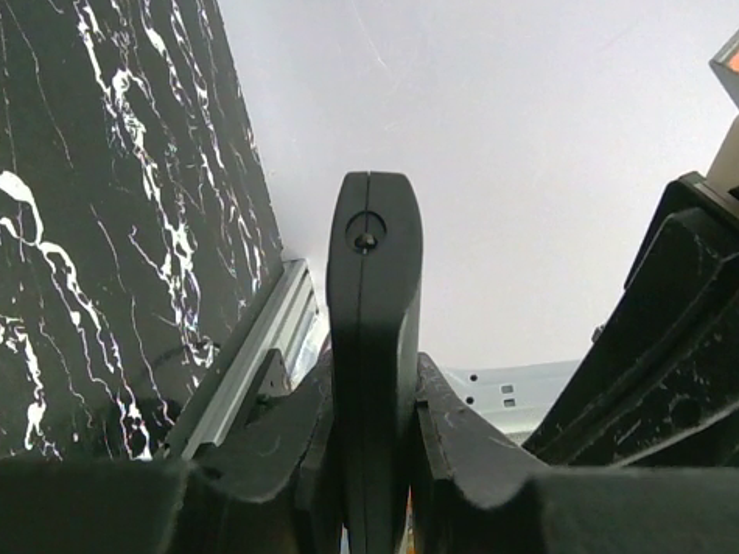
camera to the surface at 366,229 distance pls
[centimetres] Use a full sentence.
The range from the camera to the surface at 366,229 is 9 cm.
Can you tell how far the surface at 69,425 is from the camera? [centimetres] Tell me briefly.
The depth at the surface at 69,425 is 29 cm.
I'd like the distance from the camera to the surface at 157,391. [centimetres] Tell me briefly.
The depth of the surface at 157,391 is 38 cm.
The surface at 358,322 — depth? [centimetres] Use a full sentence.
The z-distance from the camera to the surface at 358,322 is 8 cm.
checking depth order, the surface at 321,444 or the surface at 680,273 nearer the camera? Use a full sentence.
Checking the surface at 321,444 against the surface at 680,273, the one with less depth is the surface at 321,444.
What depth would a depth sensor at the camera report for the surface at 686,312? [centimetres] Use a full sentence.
The surface at 686,312 lies at roughly 16 cm from the camera.
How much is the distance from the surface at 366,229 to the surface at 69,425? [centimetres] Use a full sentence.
The actual distance between the surface at 366,229 and the surface at 69,425 is close to 26 cm.
